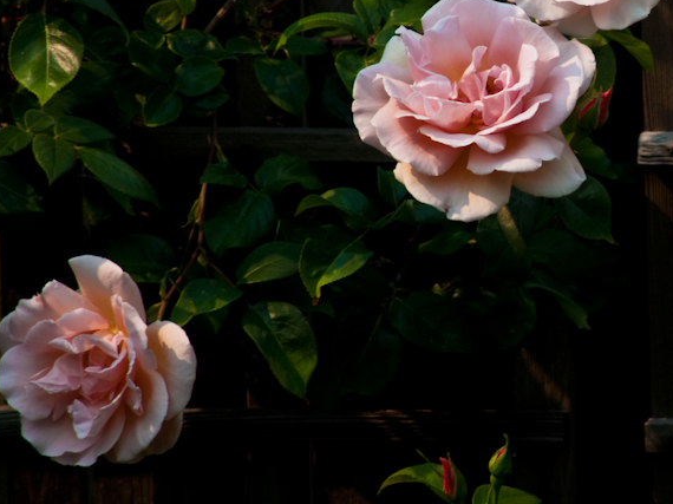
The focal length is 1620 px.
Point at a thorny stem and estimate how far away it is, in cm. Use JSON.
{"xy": [197, 222], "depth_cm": 75.1}
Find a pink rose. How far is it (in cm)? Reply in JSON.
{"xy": [474, 106], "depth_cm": 59.3}
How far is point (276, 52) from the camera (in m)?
0.783
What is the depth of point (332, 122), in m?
0.804
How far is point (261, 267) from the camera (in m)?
0.727
